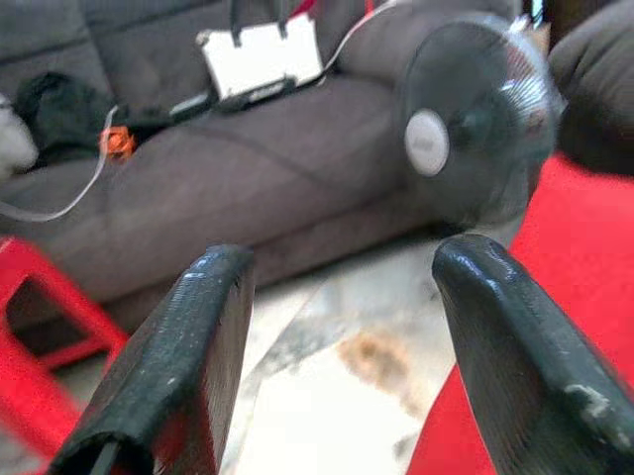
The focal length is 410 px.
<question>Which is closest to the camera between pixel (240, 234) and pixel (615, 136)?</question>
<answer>pixel (615, 136)</answer>
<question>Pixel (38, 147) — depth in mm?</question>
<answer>1007 mm</answer>
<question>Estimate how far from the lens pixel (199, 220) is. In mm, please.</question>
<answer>799 mm</answer>
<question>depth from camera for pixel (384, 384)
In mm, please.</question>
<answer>736 mm</answer>
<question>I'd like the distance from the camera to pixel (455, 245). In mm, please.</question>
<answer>95 mm</answer>
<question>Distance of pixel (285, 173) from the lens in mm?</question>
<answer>802 mm</answer>
